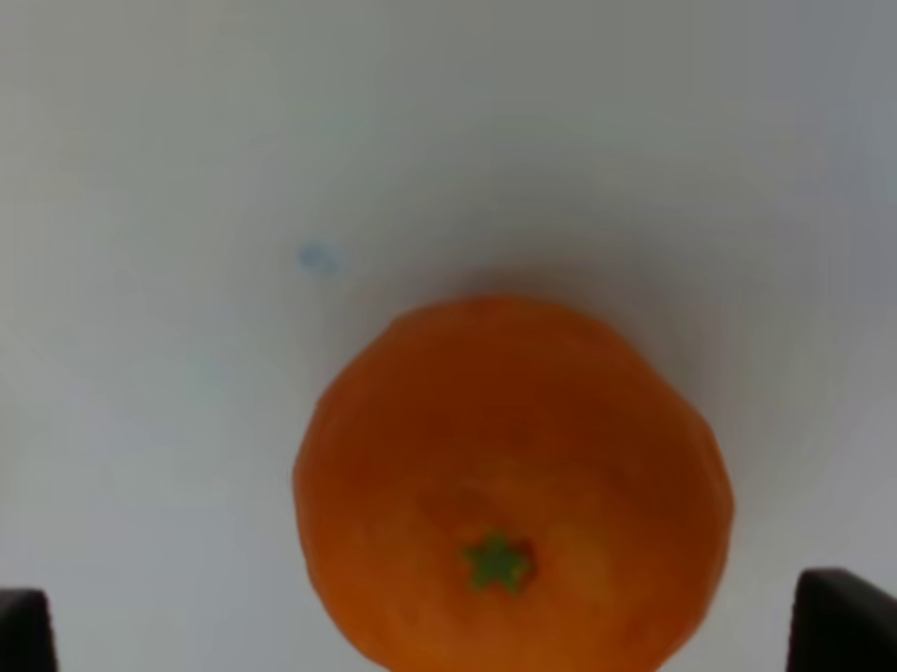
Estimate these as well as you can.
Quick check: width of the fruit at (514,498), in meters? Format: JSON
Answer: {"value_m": 0.069}
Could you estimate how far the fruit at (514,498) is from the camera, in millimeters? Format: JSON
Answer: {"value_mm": 139}
